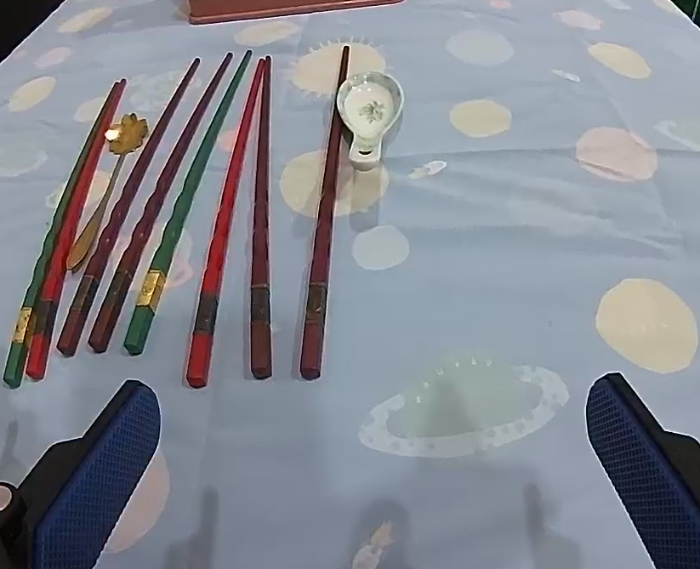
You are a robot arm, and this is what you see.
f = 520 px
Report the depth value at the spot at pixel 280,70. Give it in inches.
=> 12.8
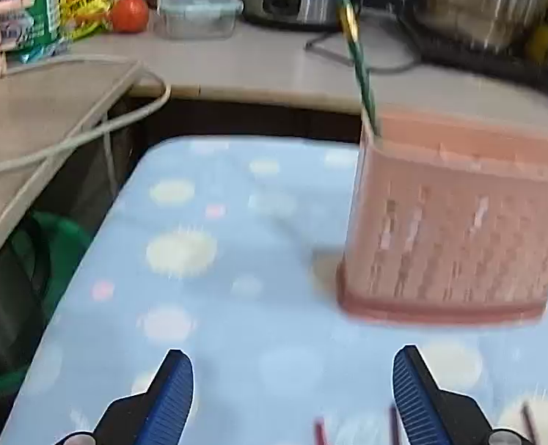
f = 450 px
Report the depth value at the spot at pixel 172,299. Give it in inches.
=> 13.4
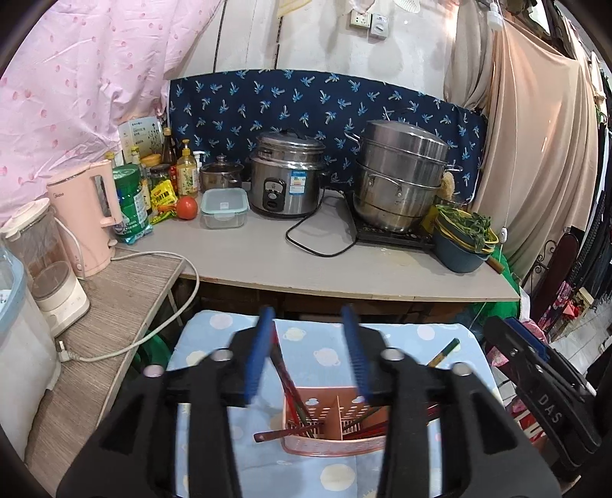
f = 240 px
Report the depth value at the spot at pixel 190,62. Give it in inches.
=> 29.0
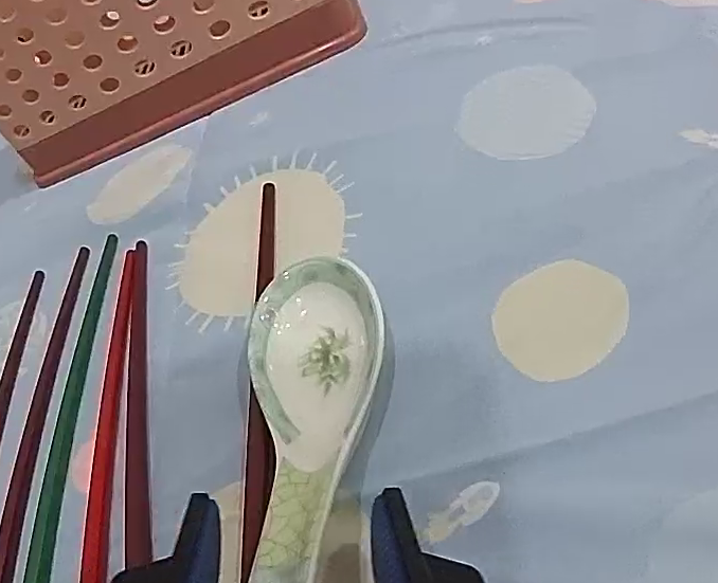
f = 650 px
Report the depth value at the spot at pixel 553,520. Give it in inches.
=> 5.0
